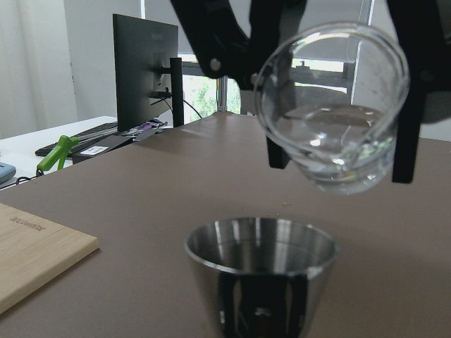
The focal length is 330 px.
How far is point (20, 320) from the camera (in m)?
0.344
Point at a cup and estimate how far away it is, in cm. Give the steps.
Pixel: (331, 89)
Edges: (311, 180), (345, 22)
Size in the image = sqrt((345 - 311)^2 + (180 - 22)^2) = 162 px
Real size ≈ 5.5 cm
Depth = focal length * real size / size in the image = 330 * 5.5 / 162 = 11.2 cm
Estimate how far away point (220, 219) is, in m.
0.562
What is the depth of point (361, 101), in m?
0.101
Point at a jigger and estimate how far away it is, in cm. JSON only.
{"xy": [254, 253], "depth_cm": 13.4}
